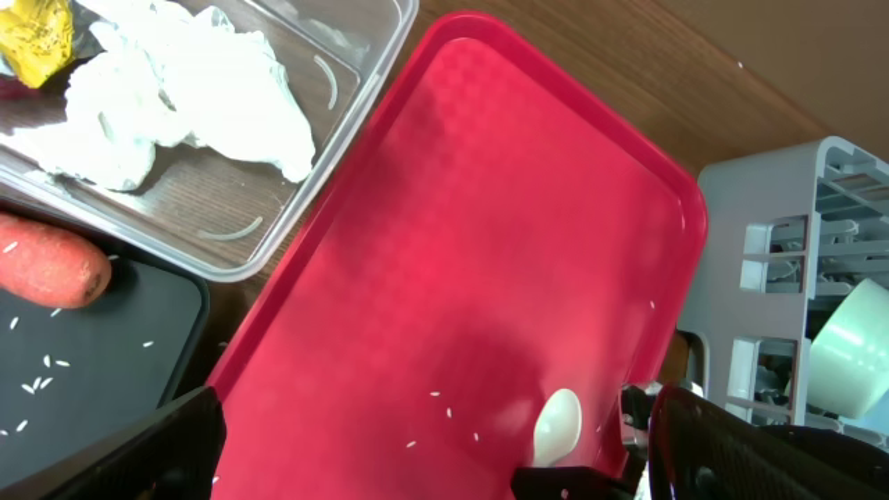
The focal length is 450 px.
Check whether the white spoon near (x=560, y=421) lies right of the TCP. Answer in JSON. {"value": true}
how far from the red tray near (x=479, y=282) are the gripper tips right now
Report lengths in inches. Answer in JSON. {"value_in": 9.7}
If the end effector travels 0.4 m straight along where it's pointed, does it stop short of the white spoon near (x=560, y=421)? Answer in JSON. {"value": false}
